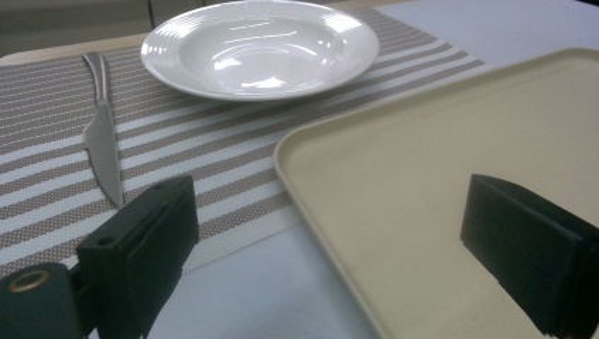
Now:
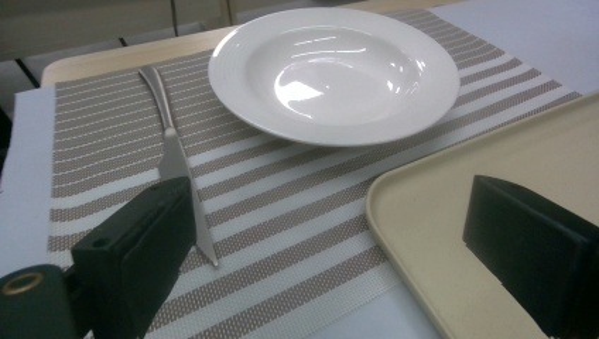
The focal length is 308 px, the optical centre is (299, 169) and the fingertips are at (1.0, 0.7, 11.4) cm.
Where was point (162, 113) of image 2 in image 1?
[97, 88]
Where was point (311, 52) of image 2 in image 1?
[245, 38]
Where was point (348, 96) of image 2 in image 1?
[276, 70]
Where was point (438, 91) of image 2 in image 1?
[358, 58]
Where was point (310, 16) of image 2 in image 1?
[244, 5]
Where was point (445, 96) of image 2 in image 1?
[362, 62]
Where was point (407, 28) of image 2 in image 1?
[333, 12]
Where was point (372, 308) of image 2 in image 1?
[269, 243]
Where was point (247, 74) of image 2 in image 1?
[181, 54]
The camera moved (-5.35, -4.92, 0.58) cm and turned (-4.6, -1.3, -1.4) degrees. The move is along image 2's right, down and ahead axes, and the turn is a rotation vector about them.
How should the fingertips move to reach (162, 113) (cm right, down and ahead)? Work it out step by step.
Match in image 1: (97, 88)
Lens distortion: small
With the camera's turn undone = (97, 88) rotated by (4.6, 1.3, 1.4) degrees = (104, 57)
Parallax in x = 104 - 162 = -58 px
Pixels from centre = 104 - 299 = -195 px
Depth = (focal length × move right - pixels from centre × move ahead) / parallax = (308 × (-5.35) - (-195) × 0.58) / (-58) = (-1647.8 - (-113.1)) / (-58) = -1534.7 / (-58) = 26.5 cm
Right of the camera ≈ -12.0 cm
Down from the camera ≈ -4.9 cm
From the fingertips = (right, down, depth) - fingertips = (-12.0, -4.9, 26.5) - (1.0, 0.7, 11.4) = (-13.0, -5.6, 15.1) cm
Between the fingers? no
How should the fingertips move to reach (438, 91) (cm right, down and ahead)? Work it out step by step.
Match in image 1: (358, 58)
Lens distortion: small
With the camera's turn undone = (358, 58) rotated by (4.6, 1.3, 1.4) degrees = (370, 30)
Parallax in x = 370 - 438 = -68 px
Pixels from centre = 370 - 299 = 71 px
Depth = (focal length × move right - pixels from centre × move ahead) / parallax = (308 × (-5.35) - 71 × 0.58) / (-68) = (-1647.8 - 41.18) / (-68) = -1688.98 / (-68) = 24.8 cm
Right of the camera = (x - centre x) × depth / focal length = (438 - 299) × 24.8 / 308 = 11.2 cm
Down from the camera = (y - centre y) × depth / focal length = (91 - 169) × 24.8 / 308 = -6.3 cm
From the fingertips = (right, down, depth) - fingertips = (11.2, -6.3, 24.8) - (1.0, 0.7, 11.4) = (10.2, -7.0, 13.4) cm
Between the fingers? no
